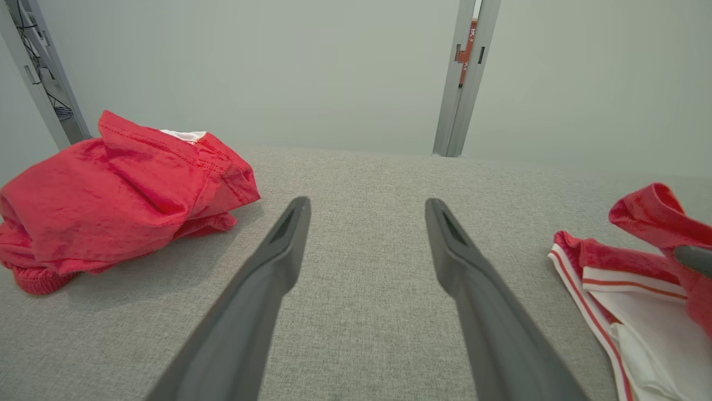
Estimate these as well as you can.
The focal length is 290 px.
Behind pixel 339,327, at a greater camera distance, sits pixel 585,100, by 448mm.
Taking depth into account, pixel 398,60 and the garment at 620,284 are 579mm apart.
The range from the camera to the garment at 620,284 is 209mm.
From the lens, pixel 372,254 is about 252mm away.
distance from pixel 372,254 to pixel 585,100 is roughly 718mm
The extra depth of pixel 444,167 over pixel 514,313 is 340mm.
